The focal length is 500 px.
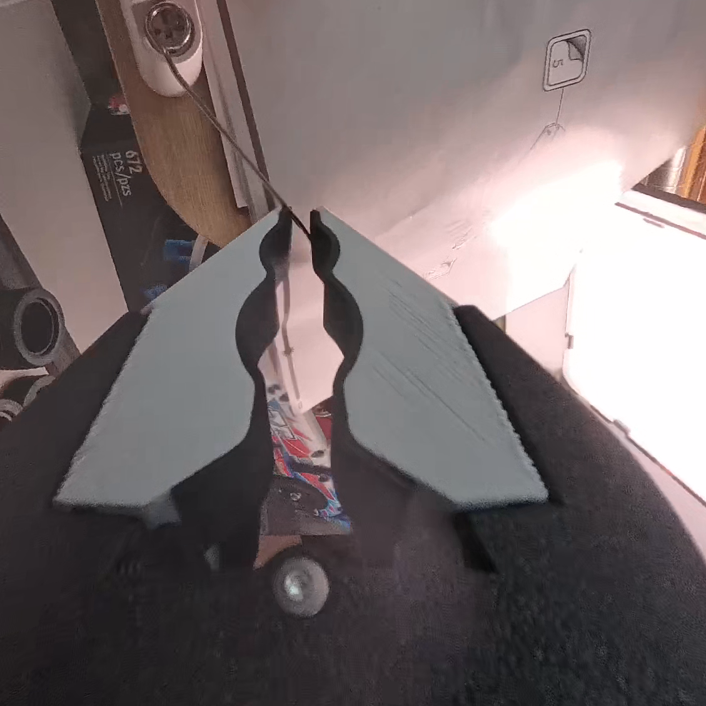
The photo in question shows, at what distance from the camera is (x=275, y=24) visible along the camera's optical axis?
11.1 centimetres

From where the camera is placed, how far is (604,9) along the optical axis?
146 millimetres

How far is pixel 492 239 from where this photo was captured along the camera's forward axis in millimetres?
207

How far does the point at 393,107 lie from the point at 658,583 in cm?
12.2

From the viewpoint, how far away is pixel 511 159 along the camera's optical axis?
0.556ft

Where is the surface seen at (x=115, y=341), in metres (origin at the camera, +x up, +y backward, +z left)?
(0.003, -0.085, 0.042)

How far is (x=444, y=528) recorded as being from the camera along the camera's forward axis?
68mm

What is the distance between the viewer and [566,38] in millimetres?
146

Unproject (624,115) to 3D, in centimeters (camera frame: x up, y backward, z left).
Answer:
(8.7, -17.8, -9.7)

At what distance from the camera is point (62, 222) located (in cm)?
31.1

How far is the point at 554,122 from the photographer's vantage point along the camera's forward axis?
165mm

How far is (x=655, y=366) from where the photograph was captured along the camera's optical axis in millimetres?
411

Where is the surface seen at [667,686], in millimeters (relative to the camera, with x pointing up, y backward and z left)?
(-29, -55, -28)

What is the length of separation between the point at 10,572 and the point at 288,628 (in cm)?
3.2
